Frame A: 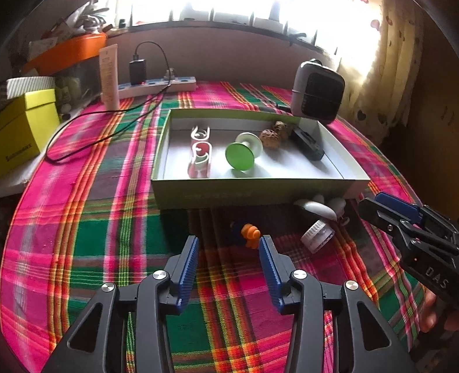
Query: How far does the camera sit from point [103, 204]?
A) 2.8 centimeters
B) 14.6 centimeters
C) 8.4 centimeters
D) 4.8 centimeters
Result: B)
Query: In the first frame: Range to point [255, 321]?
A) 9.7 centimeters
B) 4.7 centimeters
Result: A)
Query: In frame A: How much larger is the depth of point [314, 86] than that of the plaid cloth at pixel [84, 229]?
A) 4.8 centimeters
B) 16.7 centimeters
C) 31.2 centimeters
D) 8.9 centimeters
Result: B)
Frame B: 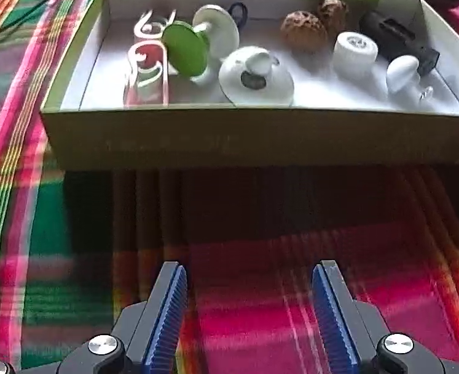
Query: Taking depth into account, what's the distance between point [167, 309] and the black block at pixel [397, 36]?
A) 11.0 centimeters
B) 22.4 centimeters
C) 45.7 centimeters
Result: B)
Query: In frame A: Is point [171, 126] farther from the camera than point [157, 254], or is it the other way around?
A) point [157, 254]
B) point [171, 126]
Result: B)
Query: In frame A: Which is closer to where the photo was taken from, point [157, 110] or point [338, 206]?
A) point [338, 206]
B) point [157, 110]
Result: A)
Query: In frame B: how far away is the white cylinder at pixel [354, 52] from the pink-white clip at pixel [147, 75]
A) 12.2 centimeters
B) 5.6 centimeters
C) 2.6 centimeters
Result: A)
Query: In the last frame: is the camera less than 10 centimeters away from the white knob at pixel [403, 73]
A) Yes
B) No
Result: B)
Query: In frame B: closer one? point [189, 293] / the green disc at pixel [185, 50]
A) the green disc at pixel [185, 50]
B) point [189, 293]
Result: B)
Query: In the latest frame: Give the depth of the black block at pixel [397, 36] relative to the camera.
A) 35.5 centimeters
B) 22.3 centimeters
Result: B)
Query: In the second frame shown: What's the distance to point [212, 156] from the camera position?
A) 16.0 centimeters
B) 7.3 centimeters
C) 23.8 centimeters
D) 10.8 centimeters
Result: A)
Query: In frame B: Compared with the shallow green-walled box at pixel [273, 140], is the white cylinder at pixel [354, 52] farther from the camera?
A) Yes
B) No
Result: A)
